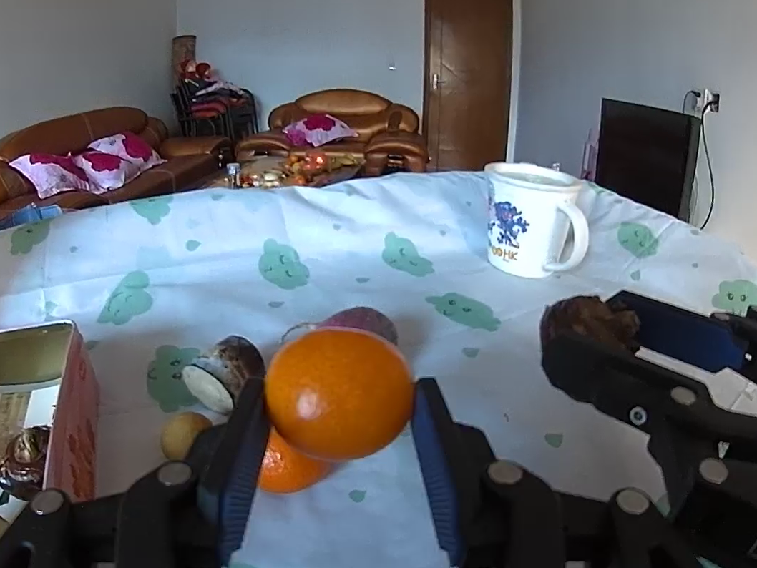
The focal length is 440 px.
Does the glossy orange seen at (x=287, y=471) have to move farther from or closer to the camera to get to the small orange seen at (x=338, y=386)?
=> closer
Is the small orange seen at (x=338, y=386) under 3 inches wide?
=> yep
